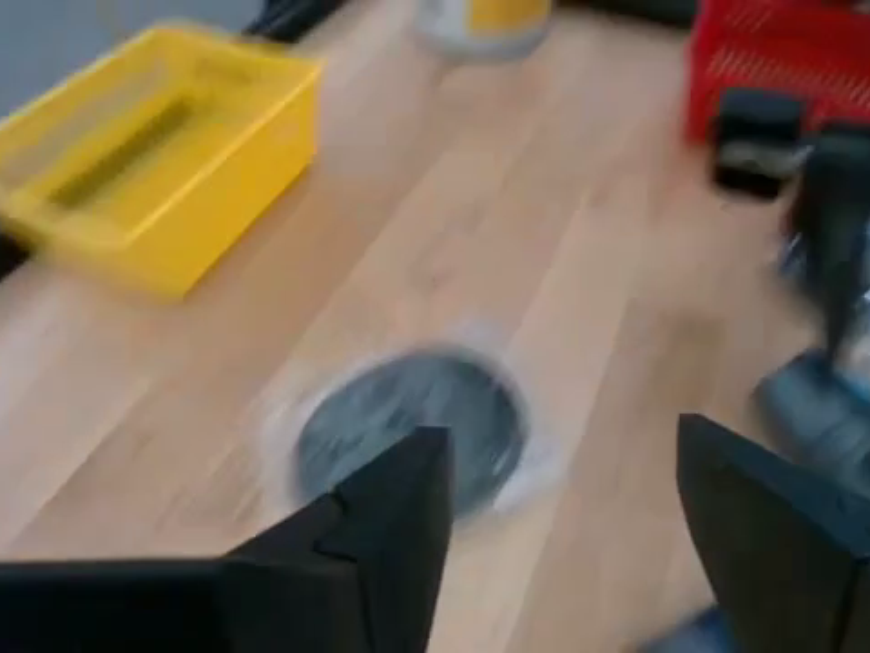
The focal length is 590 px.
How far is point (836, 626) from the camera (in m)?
0.062
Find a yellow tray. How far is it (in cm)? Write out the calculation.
Position in the image: (133, 169)
Edge pixels: (73, 75), (241, 233)
Size in pixels = √((241 - 73)² + (233 - 75)²) = 231 px
Physical size ≈ 12.0 cm
Depth = focal length × physical size / size in pixels = 590 × 12.0 / 231 = 30.6 cm
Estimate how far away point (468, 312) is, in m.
0.294
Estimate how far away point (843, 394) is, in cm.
22.4
